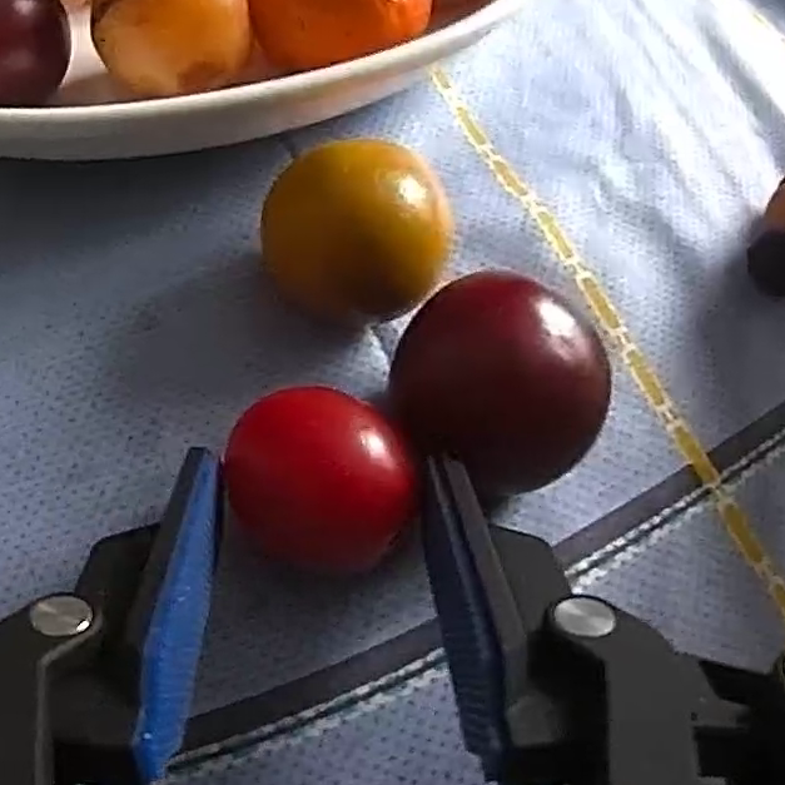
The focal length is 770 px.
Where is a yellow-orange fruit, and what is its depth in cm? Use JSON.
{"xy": [357, 230], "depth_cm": 13.8}
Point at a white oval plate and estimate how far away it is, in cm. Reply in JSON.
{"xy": [144, 124], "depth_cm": 14.5}
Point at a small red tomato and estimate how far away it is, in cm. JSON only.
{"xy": [319, 512], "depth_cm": 11.2}
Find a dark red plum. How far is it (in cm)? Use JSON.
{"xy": [501, 381], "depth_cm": 12.2}
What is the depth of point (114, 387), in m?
0.149
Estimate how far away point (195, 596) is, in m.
0.093
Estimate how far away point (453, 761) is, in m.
0.108
